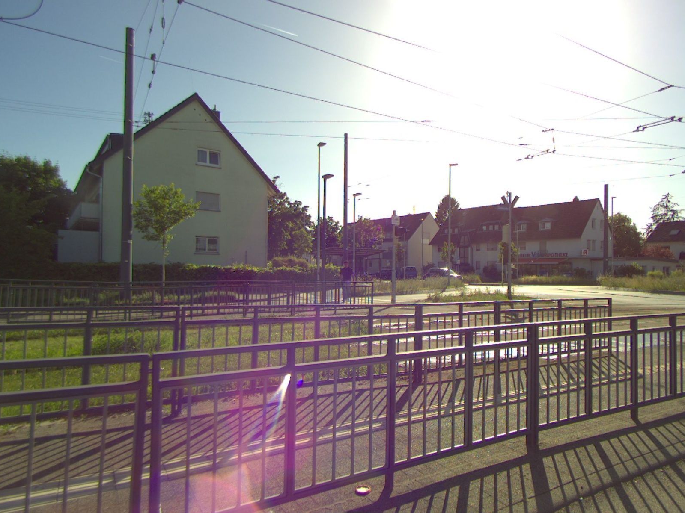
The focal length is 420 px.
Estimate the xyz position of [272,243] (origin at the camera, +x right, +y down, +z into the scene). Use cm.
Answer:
(-836, -157, 5090)

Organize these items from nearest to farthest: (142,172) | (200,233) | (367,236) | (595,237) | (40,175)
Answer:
(142,172) → (200,233) → (40,175) → (595,237) → (367,236)

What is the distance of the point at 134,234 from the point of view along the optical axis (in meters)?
25.5

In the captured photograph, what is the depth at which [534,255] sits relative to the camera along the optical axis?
5645 cm

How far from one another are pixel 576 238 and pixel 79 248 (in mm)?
53330

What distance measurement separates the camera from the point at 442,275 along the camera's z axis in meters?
34.6

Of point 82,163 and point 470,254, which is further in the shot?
point 470,254

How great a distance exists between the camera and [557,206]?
58.8 meters

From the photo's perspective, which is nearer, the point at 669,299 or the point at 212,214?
the point at 669,299

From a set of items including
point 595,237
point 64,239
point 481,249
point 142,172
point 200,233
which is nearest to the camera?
point 64,239

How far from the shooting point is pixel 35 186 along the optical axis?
33.9 m

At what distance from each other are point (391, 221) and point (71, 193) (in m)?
27.0

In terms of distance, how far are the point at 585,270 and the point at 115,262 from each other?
178ft

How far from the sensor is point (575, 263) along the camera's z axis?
5329 cm

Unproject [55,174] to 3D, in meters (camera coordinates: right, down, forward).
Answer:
(-23.78, -6.59, 36.15)

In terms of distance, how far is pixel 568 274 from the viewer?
42.9 metres

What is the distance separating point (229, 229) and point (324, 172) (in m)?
15.6

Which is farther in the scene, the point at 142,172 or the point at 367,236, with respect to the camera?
the point at 367,236

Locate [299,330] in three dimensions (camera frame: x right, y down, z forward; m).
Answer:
(-0.87, 1.46, 8.69)

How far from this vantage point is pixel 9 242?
18.4m

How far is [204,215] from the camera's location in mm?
27835

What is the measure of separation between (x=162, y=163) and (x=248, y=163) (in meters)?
5.59

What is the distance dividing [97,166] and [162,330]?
2193 cm
